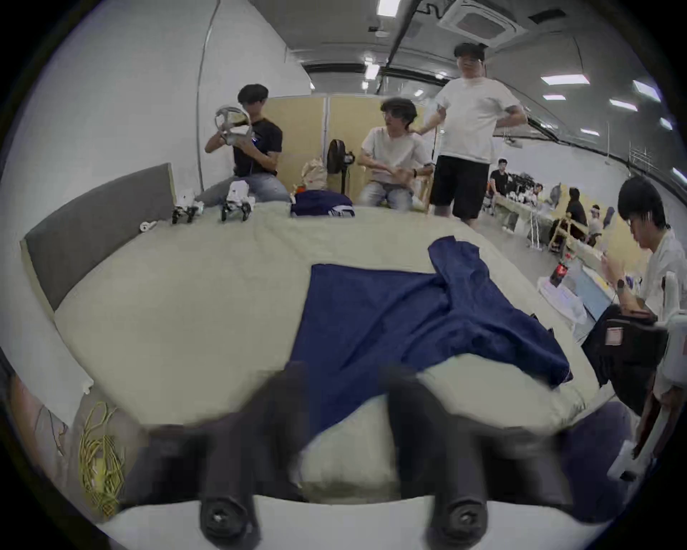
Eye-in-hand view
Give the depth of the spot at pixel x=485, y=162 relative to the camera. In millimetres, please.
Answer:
The spot at pixel x=485, y=162 sits about 949 millimetres away.
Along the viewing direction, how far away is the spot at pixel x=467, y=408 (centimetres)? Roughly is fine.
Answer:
I'd say 23 centimetres.
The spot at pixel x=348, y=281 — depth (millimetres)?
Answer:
Maybe 479 millimetres.
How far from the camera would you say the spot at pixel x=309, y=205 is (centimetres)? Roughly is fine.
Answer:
The depth is 92 centimetres.
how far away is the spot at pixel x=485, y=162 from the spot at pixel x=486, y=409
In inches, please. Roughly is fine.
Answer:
Roughly 53 inches.
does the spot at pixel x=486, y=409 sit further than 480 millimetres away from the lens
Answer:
no
